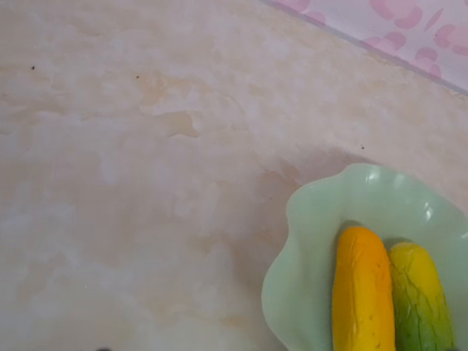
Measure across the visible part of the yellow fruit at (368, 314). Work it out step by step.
Actual size ≈ 4.6 cm
Endpoints: (332, 316), (393, 313)
Apparent size = √((393 − 332)² + (316 − 313)²) = 61 px
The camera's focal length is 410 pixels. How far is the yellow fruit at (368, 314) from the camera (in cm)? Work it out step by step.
Depth = focal length × actual size / apparent size = 410 × 4.6 / 61 = 30.9 cm
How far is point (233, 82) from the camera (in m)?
0.436
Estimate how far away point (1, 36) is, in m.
0.362
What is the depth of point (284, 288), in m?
0.281
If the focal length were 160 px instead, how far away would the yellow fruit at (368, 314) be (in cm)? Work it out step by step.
Depth = focal length × actual size / apparent size = 160 × 4.6 / 61 = 12.1 cm
